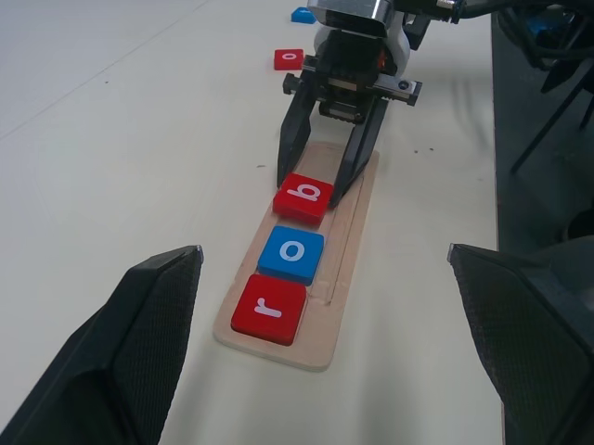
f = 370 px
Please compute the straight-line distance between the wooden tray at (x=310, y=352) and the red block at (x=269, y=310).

~0.028 metres

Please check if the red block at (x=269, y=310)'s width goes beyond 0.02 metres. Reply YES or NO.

YES

